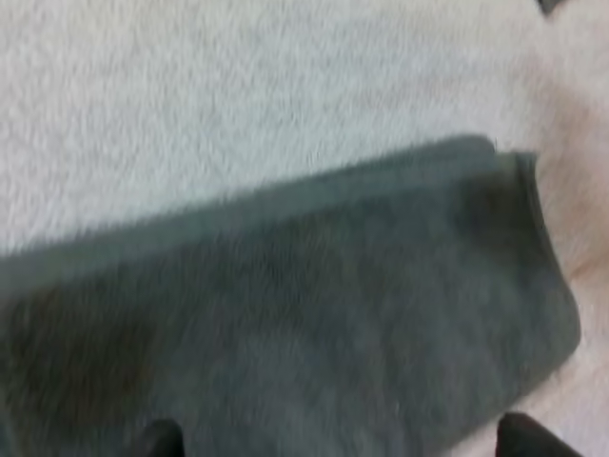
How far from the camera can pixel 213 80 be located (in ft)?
0.747

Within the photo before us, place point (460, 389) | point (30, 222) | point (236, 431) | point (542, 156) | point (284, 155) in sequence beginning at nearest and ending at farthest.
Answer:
point (30, 222) → point (236, 431) → point (284, 155) → point (460, 389) → point (542, 156)

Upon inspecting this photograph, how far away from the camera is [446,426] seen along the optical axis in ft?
0.904

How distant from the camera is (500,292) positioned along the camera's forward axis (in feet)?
1.032

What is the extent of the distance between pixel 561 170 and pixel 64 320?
1.032 ft

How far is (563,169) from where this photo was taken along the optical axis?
377 mm

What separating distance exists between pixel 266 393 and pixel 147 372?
4.7 cm

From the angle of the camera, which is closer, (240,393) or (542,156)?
(240,393)

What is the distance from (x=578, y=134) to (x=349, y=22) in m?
0.202

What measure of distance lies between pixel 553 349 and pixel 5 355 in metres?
0.286

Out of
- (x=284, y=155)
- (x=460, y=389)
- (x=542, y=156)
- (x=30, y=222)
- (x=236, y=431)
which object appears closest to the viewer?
(x=30, y=222)

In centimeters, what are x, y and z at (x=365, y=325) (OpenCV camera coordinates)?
(2.1, 3.8, 25.2)

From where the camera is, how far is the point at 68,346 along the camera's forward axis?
0.179 m

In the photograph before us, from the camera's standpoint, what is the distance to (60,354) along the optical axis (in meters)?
0.177

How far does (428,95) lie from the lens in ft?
1.008

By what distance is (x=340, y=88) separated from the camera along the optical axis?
0.269 m

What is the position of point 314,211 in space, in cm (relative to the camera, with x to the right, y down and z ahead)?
(-0.1, -1.1, 24.5)

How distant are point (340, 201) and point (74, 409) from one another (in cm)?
13.2

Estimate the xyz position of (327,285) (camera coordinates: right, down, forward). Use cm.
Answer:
(0.5, 1.9, 24.2)

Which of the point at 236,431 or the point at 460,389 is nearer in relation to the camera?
the point at 236,431

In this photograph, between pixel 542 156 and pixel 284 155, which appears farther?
pixel 542 156

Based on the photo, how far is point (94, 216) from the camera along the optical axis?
19.1 centimetres

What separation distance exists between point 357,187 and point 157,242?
0.098m
